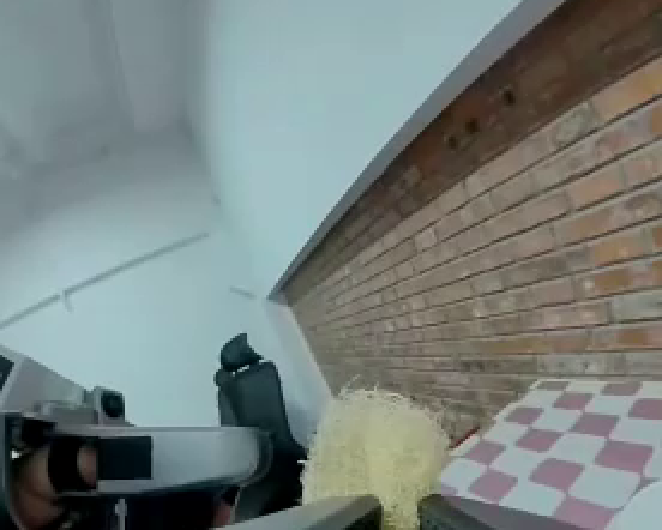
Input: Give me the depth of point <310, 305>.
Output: about 8.0 ft
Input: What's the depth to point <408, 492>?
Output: about 0.3 ft
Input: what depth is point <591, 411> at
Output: about 1.8 ft
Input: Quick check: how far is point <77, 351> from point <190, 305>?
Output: about 3.2 ft
